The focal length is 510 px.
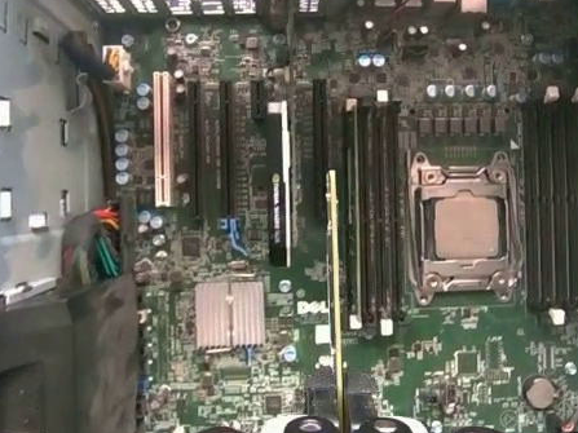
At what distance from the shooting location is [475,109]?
1.124ft

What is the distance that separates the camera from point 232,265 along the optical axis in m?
0.340

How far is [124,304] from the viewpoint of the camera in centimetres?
29.4

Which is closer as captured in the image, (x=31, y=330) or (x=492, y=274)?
(x=31, y=330)

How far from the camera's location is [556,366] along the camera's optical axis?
0.349m

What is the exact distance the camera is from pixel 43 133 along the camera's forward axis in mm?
256

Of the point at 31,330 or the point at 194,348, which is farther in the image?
the point at 194,348

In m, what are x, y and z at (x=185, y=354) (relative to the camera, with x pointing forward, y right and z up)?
(0.344, -0.068, -0.091)

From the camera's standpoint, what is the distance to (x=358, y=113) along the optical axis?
332 mm

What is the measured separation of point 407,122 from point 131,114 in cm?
18.4

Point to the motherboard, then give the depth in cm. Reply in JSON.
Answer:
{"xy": [475, 363], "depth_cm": 34.8}

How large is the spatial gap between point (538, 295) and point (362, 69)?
0.640 feet

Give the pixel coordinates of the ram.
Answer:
[332,266]

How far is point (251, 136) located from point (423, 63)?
12.6cm

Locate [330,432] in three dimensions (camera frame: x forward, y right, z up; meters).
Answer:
(0.120, 0.010, -0.050)

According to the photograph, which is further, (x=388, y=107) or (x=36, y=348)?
(x=388, y=107)

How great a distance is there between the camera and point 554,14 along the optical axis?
342 millimetres

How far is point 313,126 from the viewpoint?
33.8 centimetres

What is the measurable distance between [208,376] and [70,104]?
19.1 centimetres
